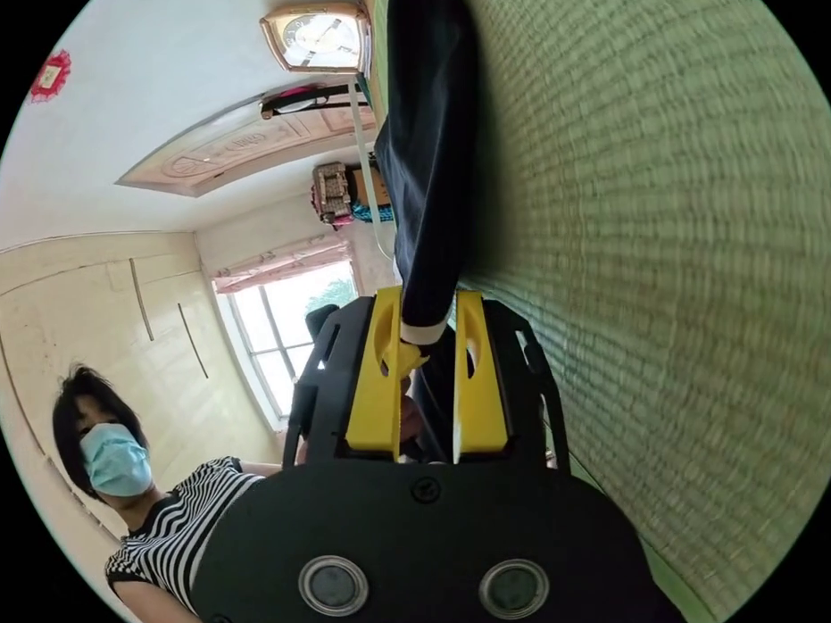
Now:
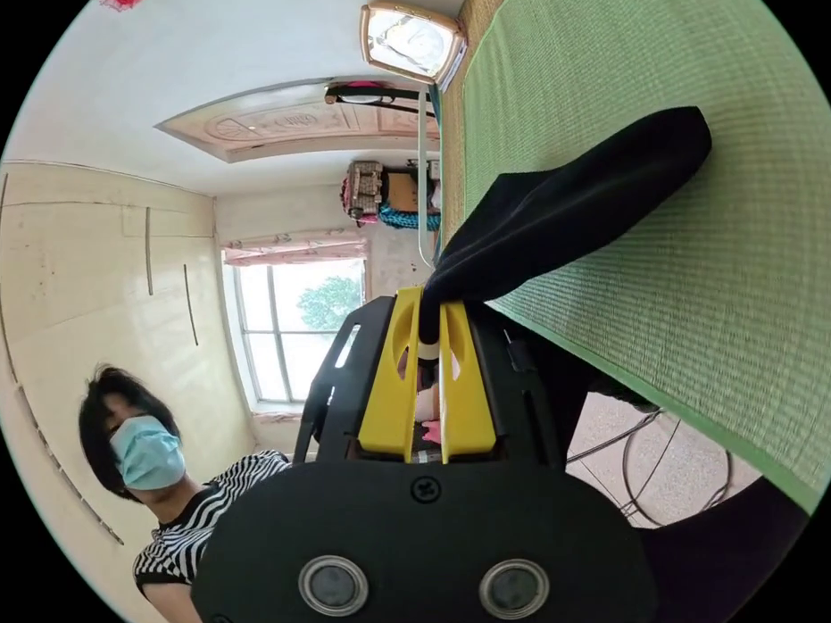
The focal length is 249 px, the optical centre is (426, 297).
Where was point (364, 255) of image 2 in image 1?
[349, 257]
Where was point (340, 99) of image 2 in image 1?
[277, 112]
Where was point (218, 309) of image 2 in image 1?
[221, 338]
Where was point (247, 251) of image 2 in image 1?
[236, 276]
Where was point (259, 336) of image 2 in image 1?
[266, 355]
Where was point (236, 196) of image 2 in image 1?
[215, 225]
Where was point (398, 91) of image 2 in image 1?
[331, 89]
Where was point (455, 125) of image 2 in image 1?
[380, 108]
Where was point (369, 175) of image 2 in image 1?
[333, 177]
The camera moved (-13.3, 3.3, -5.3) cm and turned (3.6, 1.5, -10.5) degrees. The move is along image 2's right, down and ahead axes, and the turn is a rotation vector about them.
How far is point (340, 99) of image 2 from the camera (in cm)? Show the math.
Match in image 1: (277, 112)
Lens distortion: too large to triangulate
Depth by eye ≈ 87.9 cm
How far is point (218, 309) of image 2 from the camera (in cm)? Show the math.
Match in image 1: (221, 338)
Lens distortion: too large to triangulate
Depth by eye ≈ 246.3 cm
